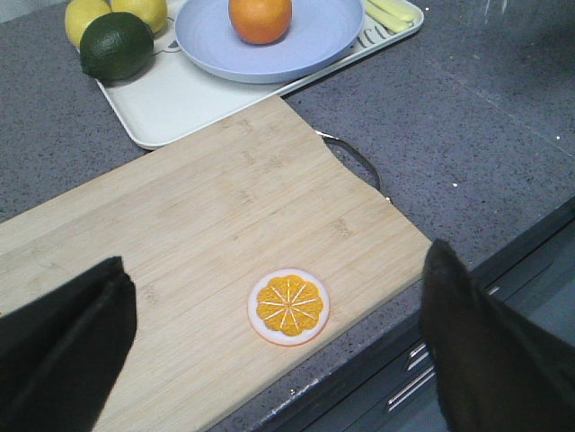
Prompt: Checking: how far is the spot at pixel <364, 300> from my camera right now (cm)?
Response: 32

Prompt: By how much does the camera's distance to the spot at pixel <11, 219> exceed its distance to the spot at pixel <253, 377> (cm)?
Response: 9

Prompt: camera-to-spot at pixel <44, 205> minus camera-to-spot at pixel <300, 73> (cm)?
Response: -8

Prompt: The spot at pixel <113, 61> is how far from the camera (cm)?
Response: 47

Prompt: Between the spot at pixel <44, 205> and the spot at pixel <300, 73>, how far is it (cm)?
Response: 28

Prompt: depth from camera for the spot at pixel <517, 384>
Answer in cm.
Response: 7

